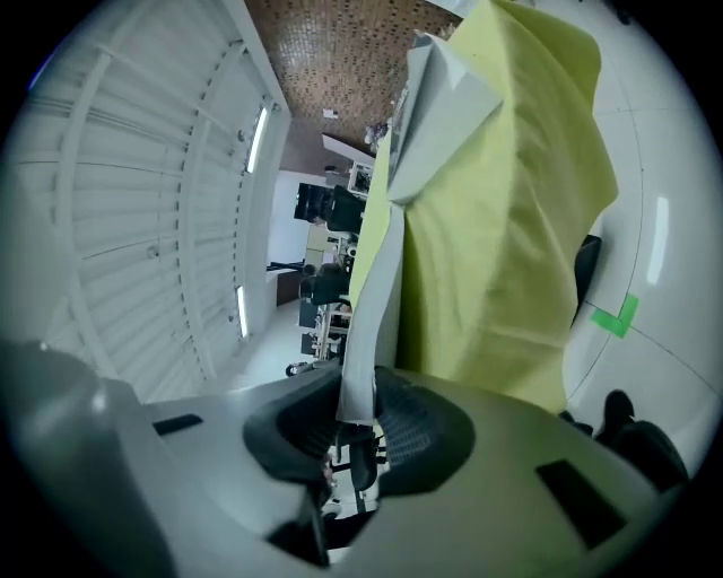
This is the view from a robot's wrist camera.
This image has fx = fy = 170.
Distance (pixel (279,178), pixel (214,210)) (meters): 5.54
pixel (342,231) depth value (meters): 1.97
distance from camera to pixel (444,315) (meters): 0.14
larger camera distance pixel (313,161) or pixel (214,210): pixel (313,161)
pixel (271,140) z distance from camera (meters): 2.94
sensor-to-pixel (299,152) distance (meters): 4.85
